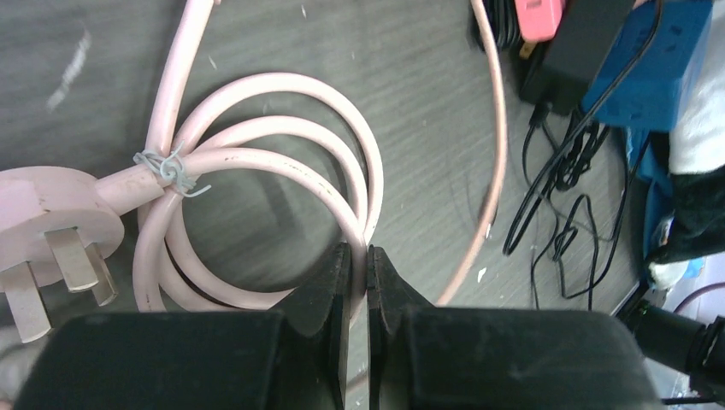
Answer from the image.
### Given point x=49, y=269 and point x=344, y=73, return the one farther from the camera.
point x=344, y=73

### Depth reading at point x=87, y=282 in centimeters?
9.3 centimeters

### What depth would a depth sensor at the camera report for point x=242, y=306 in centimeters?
15.1 centimeters

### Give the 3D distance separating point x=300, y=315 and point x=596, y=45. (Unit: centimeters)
21.1 centimeters

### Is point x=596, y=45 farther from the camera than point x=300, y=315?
yes

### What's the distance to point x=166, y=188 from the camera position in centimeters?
12.1 centimeters

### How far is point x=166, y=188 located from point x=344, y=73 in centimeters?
8.8 centimeters

